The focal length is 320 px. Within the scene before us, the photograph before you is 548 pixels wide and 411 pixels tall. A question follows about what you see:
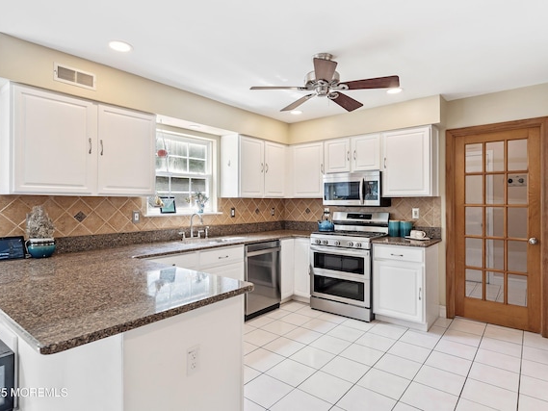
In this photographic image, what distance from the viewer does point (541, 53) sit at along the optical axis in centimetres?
248

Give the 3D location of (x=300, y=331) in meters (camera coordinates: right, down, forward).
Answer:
(0.27, 1.29, 3.30)

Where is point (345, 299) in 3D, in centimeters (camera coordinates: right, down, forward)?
(82, 109, 372)

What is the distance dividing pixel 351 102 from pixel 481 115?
1.74 m

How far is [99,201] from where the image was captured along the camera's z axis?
2995 mm

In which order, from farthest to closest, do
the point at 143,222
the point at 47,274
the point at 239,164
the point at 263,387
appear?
the point at 239,164 > the point at 143,222 > the point at 263,387 > the point at 47,274

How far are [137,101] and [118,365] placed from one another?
7.89ft

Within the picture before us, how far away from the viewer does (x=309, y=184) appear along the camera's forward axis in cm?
445

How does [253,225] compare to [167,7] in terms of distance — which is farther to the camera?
[253,225]

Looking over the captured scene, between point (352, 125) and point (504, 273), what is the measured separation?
235cm

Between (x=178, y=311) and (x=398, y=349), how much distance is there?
2360 mm

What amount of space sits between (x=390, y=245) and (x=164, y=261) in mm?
2285

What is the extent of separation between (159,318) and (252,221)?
338cm

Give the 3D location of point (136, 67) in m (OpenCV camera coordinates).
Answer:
(-1.16, -1.17, 2.77)

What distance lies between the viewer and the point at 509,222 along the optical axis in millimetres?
3344

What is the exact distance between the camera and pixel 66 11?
6.45 feet

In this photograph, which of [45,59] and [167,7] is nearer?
[167,7]

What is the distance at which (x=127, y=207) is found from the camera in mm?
3211

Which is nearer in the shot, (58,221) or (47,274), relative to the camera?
(47,274)

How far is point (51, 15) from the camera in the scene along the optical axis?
2018 millimetres

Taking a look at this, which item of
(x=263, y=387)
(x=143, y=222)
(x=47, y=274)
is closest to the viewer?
(x=47, y=274)

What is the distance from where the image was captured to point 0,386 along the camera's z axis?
1.83 meters

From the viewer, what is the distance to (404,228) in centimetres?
380
